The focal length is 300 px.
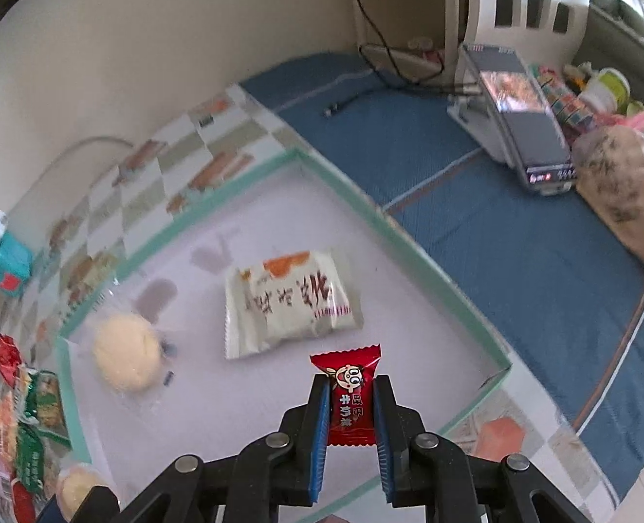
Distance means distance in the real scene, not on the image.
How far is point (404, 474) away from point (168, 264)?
0.799ft

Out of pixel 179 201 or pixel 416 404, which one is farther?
pixel 179 201

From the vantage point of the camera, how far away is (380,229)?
0.194 m

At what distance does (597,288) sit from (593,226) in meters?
0.068

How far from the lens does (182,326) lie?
0.672 feet

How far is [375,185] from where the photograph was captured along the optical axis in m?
0.242

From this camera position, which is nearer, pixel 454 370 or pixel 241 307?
pixel 454 370

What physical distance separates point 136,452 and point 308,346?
0.526 ft

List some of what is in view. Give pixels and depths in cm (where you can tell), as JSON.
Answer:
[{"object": "small red candy packet", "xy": [349, 399], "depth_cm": 10.4}, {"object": "card reader", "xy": [522, 117], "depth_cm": 20.3}, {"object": "bagged loaf", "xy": [634, 200]}]

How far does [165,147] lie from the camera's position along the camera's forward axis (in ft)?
1.189

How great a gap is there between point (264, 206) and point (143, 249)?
11.0 centimetres

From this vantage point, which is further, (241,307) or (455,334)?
(241,307)

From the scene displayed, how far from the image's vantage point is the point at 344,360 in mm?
112

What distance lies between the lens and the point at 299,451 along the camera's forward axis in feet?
0.224

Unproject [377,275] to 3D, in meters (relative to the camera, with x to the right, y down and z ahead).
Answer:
(0.036, 0.009, 0.195)

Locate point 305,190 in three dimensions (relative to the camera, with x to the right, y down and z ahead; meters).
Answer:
(-0.014, -0.060, 0.248)

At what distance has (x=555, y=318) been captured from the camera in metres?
0.156

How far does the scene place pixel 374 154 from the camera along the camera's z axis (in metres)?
0.264
